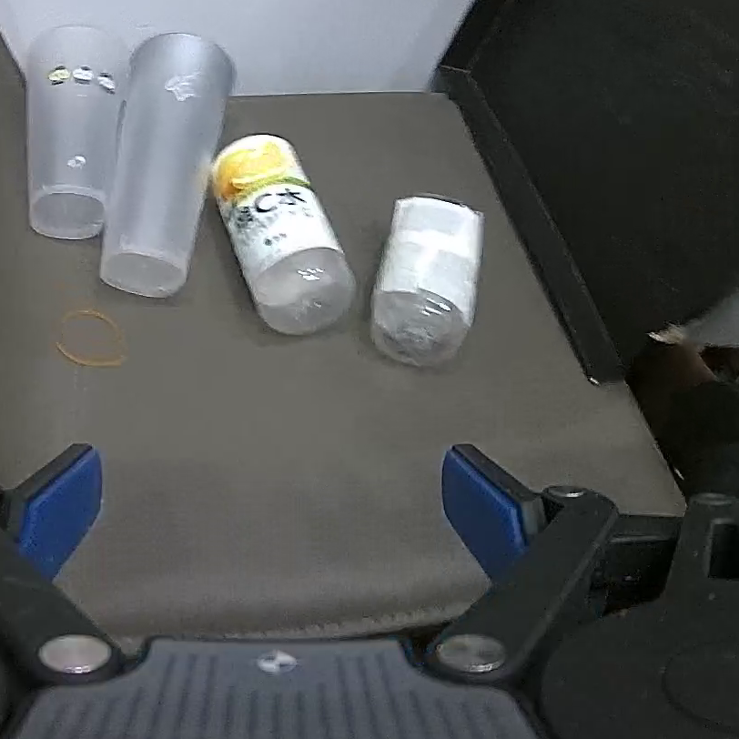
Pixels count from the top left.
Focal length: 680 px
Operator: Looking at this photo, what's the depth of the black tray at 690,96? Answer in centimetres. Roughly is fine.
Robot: Somewhere near 39 centimetres.
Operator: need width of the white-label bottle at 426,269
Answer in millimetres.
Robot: About 63 millimetres, judging by the image.
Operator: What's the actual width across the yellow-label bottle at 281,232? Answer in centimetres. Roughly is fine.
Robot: Just about 6 centimetres.
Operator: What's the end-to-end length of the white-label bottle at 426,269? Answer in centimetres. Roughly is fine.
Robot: Best guess, 11 centimetres.
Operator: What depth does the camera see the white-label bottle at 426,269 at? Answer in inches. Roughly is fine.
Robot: It's 16 inches away.
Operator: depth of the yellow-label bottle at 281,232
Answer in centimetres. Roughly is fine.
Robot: 41 centimetres, roughly.
